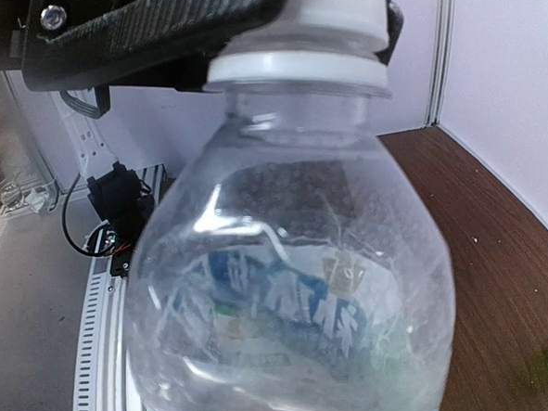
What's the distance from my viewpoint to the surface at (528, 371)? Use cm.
Around 27.6 cm.
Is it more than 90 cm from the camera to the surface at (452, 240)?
No.
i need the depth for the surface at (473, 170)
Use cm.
Around 58.6 cm.
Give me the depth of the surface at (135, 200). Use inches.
Around 19.5 in.
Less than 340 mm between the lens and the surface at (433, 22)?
No.
